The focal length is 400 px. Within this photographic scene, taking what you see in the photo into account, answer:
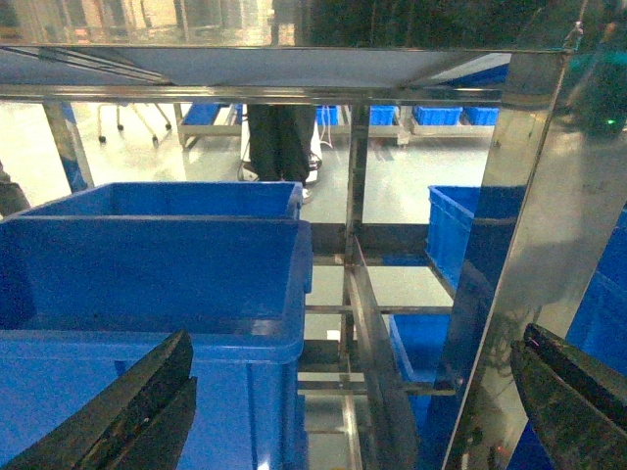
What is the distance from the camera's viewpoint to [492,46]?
13.3 cm

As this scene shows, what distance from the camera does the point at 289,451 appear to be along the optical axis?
13.99 inches

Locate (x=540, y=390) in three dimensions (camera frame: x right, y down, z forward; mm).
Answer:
(51, 34, 91)

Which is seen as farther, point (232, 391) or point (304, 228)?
point (304, 228)

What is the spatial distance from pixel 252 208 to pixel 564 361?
886 millimetres

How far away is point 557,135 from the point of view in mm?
130

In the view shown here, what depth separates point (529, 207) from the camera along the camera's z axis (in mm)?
147

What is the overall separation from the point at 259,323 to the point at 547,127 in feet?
1.766

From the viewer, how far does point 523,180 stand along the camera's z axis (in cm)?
14.5

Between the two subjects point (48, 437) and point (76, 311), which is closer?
point (48, 437)

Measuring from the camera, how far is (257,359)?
0.919ft

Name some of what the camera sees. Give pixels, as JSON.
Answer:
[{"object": "dark blue crate", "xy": [158, 263]}]

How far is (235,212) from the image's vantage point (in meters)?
0.938

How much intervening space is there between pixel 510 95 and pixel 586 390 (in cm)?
10.4

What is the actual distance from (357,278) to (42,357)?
59.9 cm

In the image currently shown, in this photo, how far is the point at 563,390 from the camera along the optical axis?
3.26 inches

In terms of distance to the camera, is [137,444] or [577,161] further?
[577,161]

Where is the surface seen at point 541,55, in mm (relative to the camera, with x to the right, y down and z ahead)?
(70, -61, 126)
